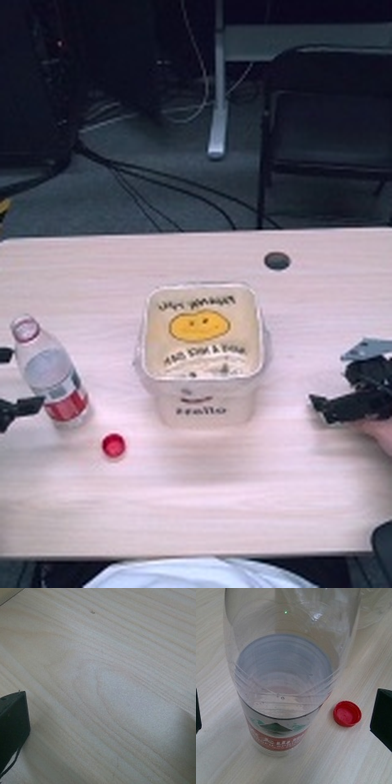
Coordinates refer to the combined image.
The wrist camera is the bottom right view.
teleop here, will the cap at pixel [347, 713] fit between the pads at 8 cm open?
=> Yes
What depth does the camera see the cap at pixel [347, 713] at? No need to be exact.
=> 0.23 m
